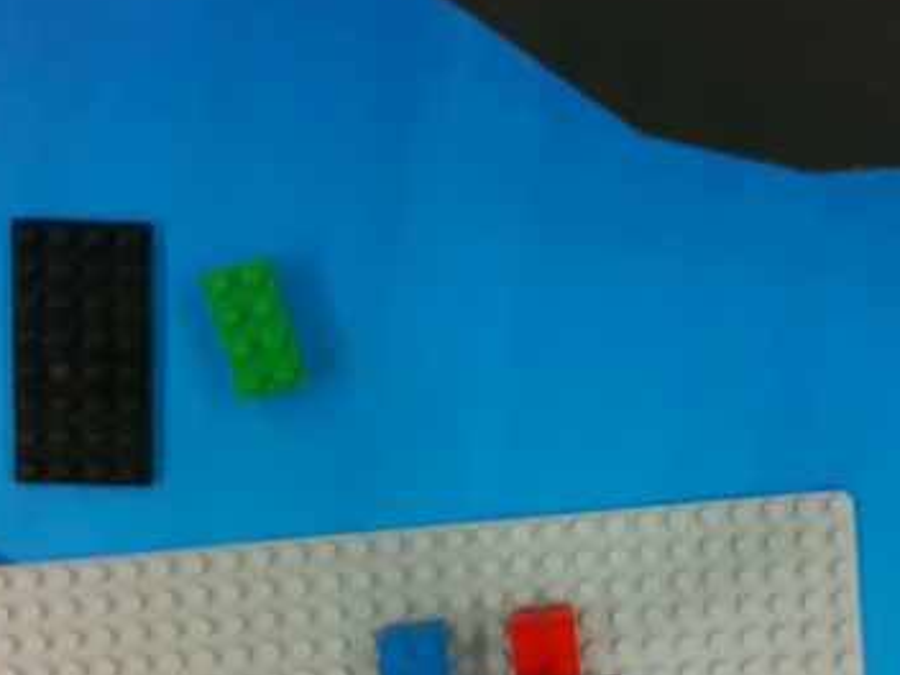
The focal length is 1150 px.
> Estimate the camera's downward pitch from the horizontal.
85°.
